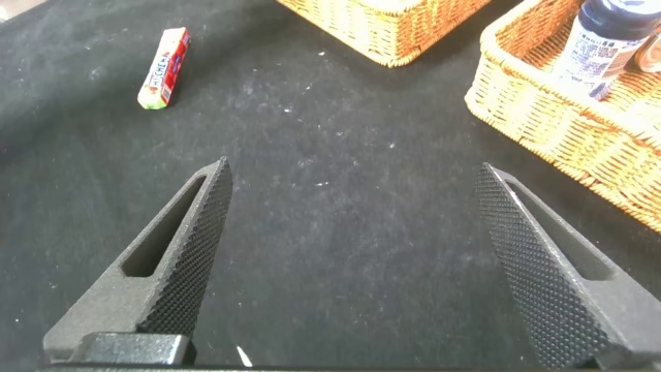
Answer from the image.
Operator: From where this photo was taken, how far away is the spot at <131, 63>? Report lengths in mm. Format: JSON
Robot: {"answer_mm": 435}
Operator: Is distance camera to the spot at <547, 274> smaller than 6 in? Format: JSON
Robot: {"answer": true}
